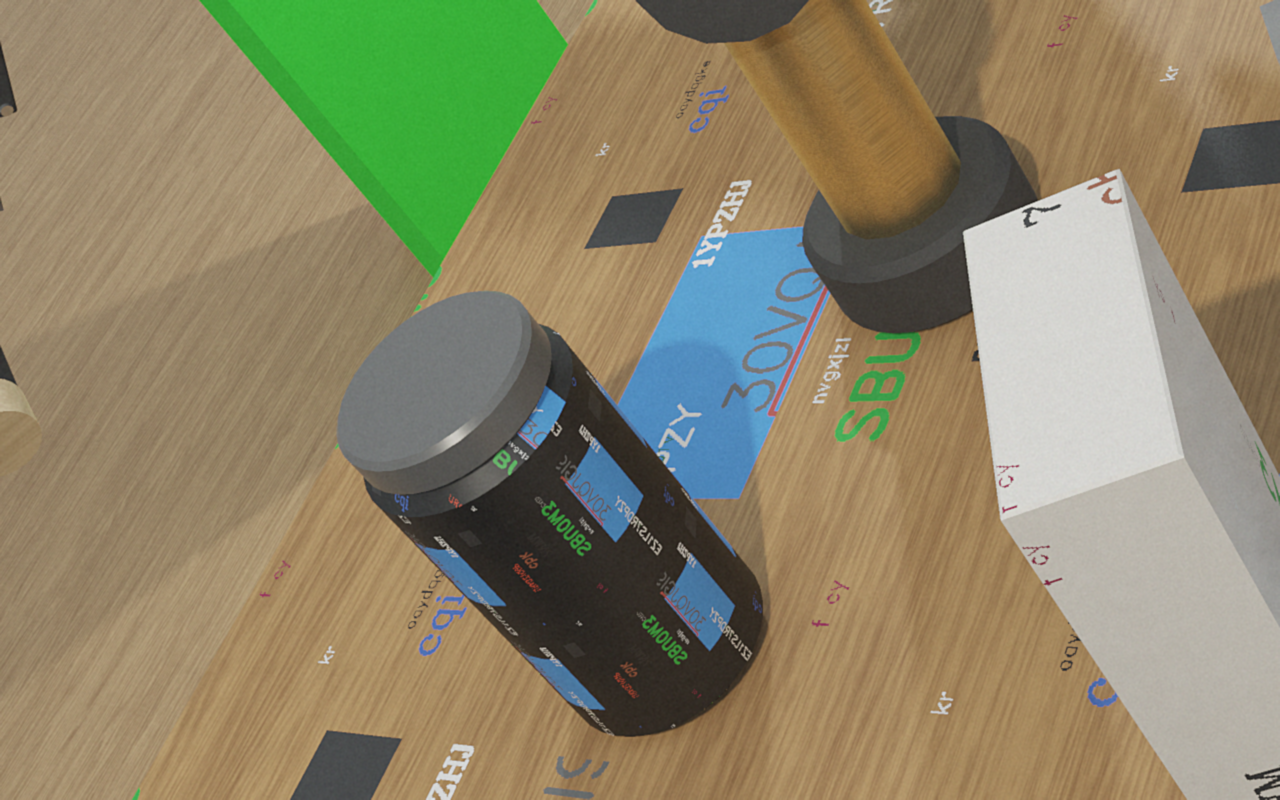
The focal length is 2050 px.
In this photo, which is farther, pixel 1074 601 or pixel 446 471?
pixel 446 471

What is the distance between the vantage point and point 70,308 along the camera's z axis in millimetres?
2683

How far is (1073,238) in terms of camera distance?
1.473ft

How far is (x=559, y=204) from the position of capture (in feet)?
3.00

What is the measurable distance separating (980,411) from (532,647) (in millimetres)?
173

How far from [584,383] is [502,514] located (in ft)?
0.15

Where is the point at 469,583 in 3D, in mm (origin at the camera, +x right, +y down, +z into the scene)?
(-52, 56, 619)

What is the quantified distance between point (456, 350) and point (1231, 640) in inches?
10.17

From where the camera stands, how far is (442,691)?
74.0cm

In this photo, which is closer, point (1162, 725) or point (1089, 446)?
point (1089, 446)

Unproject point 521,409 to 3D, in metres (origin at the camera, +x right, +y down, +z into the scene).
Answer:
(-0.034, 0.003, 0.586)

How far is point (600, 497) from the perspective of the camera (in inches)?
23.91

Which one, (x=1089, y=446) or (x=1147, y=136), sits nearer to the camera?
(x=1089, y=446)

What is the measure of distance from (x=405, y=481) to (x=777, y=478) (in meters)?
0.18

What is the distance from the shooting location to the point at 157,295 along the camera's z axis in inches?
101.50

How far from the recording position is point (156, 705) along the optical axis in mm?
2008

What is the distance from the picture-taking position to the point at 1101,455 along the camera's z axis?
40.3 cm
